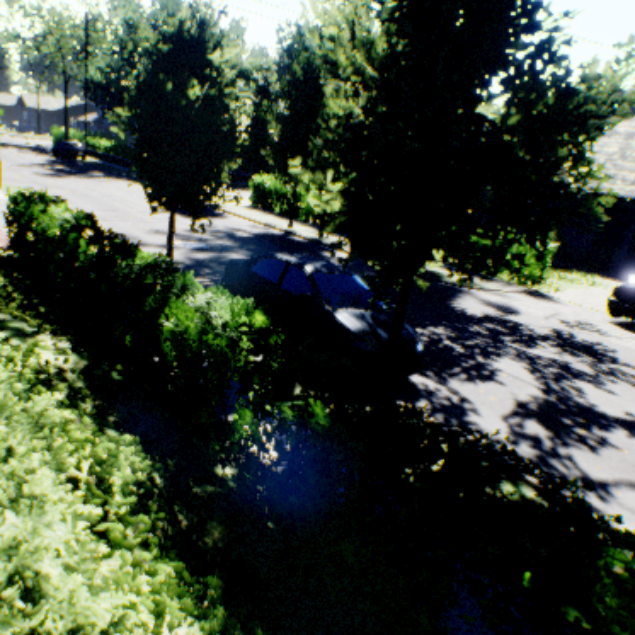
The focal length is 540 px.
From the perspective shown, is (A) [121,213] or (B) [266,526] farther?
(A) [121,213]

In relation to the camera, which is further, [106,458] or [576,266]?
[576,266]

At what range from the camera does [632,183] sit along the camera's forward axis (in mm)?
28214

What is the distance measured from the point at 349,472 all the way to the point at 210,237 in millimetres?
18323

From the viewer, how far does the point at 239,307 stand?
7043mm

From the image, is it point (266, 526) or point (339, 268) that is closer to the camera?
point (266, 526)

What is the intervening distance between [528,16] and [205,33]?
27.9 ft

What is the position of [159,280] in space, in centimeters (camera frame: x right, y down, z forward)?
(-232, -54, 771)

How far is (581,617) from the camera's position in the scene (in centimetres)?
295

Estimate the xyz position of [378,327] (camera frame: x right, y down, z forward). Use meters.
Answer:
(1.01, 0.20, 9.72)

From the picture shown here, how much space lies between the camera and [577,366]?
12.9 meters

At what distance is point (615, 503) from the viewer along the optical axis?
7.47 metres

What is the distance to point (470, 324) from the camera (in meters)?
14.9

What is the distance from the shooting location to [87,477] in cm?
439

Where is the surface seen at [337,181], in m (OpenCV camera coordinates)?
(0.22, -1.84, 7.64)

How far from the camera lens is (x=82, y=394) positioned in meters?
6.19

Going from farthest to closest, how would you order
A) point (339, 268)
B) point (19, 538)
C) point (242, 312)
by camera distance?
point (339, 268)
point (242, 312)
point (19, 538)

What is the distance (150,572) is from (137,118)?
39.2 ft

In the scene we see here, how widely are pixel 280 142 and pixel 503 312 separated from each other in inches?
505

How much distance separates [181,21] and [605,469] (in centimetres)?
1232

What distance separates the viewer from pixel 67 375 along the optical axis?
22.0 feet

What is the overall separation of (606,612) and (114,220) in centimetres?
2236

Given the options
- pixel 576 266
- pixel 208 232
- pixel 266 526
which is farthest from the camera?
pixel 576 266
